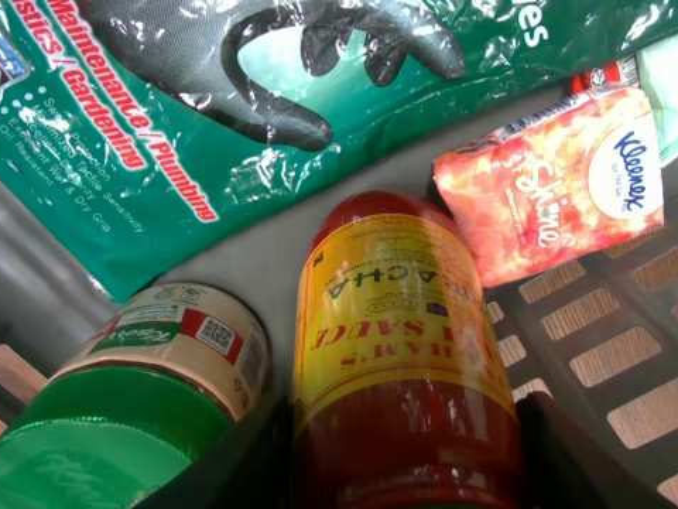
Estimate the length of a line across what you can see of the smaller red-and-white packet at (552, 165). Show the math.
Actual size ≈ 5.5 cm
Opposite edges: (530, 116), (591, 251)
Size in pixels = sqrt((591 - 530)^2 + (251 - 116)^2) = 148 px
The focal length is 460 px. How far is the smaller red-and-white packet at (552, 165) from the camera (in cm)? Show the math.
Depth = focal length * actual size / size in pixels = 460 * 5.5 / 148 = 17.1 cm
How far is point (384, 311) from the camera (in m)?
0.099
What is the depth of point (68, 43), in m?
0.148
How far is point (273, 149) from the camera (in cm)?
16.7
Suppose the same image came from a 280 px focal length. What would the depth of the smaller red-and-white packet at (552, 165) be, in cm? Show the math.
Depth = focal length * actual size / size in pixels = 280 * 5.5 / 148 = 10.4 cm
